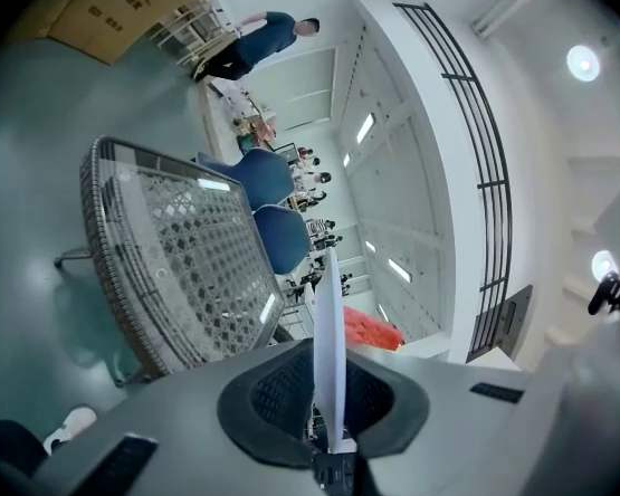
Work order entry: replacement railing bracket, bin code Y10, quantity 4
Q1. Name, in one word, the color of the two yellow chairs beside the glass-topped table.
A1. Blue

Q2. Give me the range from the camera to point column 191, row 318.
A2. 30.4 cm

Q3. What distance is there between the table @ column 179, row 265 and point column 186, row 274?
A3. 2.6 cm

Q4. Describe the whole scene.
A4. The view is turned on its side and distorted by a wide-angle lens, with a dark gripper and a thin white object at the bottom center. A woven table with a glass top and two blue chairs stand on a grey-green floor, and cardboard boxes sit in a corner. Farther back, a person in a dark blue top and a group of other people are in a bright white room with ceiling lights and a black railing above.

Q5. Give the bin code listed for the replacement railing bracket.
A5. The bin code is Y10.

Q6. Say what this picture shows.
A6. A sideways, wide-angle view from a gripper shows a glass-topped wicker table with blue chairs in a large white room where people are gathered in the background.

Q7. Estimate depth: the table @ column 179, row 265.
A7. 32.1 cm

